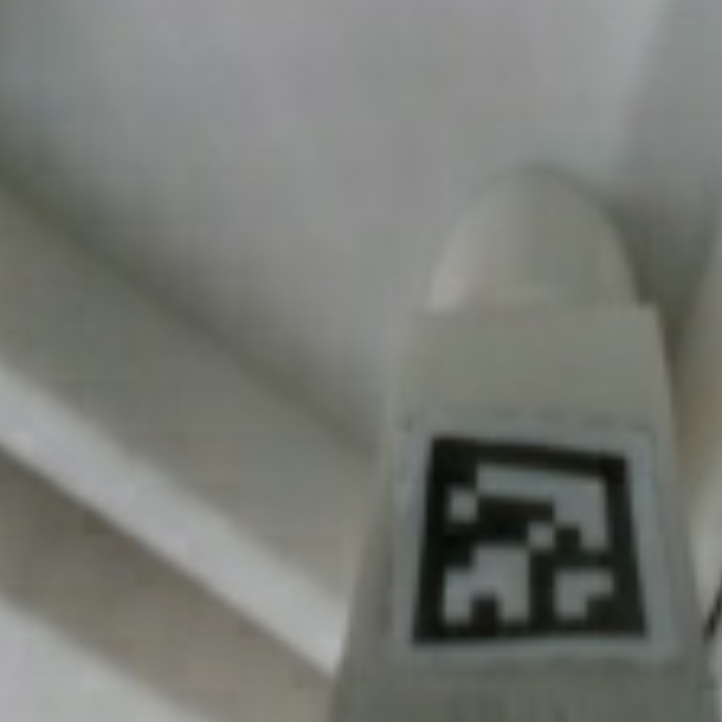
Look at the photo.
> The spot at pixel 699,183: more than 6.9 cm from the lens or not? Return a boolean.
True
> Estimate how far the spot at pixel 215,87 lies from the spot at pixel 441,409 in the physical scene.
6.3 cm
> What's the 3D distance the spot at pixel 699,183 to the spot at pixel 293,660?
7.3 cm
